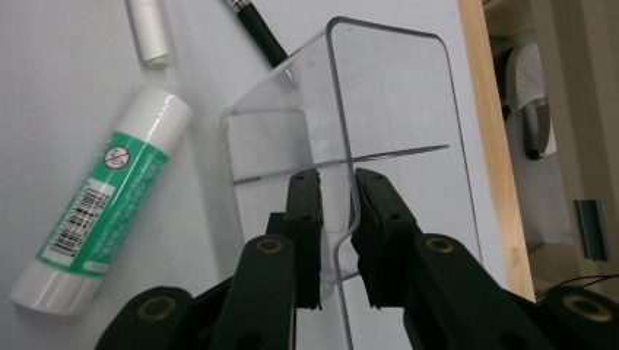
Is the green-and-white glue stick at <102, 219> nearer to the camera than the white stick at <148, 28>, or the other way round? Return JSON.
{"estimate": "green-and-white glue stick"}
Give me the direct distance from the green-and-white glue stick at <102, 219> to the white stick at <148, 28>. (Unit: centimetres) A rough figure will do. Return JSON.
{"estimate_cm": 10}
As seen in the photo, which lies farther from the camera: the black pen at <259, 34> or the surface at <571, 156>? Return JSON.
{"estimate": "surface at <571, 156>"}
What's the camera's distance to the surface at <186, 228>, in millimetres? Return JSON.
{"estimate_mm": 163}
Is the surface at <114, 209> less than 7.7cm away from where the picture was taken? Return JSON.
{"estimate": false}
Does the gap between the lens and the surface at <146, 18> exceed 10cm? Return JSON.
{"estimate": true}
